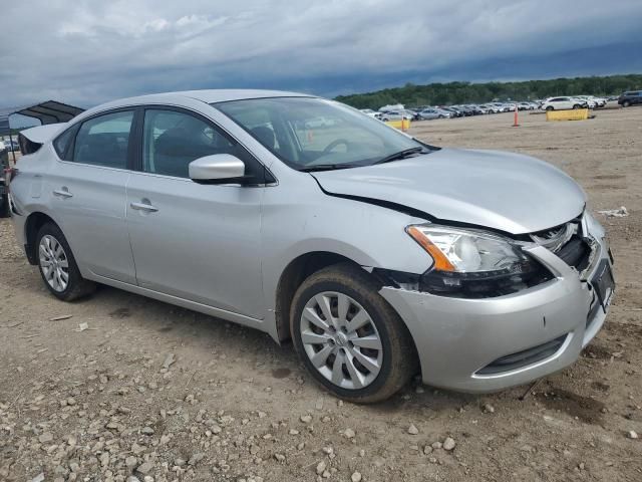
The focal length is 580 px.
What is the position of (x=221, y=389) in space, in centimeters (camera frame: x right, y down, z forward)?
(-59, 87, 340)

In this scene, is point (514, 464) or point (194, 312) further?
point (194, 312)

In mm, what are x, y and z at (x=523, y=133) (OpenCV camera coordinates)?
(8963, -4782, 25516)

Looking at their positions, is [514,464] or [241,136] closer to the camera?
[514,464]

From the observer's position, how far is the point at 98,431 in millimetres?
3037

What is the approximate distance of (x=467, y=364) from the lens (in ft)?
8.83

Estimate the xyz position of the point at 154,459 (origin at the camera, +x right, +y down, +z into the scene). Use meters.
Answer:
(-0.80, 1.05, 2.78)

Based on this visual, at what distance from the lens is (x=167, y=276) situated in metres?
3.88

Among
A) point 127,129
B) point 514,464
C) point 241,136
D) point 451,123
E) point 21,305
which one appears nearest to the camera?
point 514,464

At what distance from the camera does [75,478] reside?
2.67 m

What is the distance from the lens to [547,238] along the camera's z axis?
2789 mm

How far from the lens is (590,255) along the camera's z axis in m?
3.01

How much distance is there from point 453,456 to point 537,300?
813 mm

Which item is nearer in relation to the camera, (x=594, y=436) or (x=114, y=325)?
(x=594, y=436)

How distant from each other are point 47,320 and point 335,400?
2.78m

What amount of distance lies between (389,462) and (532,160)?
2.22m

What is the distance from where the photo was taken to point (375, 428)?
2918mm

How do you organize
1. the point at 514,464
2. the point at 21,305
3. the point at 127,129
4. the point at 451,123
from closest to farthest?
the point at 514,464 < the point at 127,129 < the point at 21,305 < the point at 451,123

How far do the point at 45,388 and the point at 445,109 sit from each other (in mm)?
69807

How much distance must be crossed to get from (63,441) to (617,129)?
24602 millimetres

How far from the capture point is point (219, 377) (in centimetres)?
355

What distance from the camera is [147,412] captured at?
126 inches

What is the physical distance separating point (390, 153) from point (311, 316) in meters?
1.31
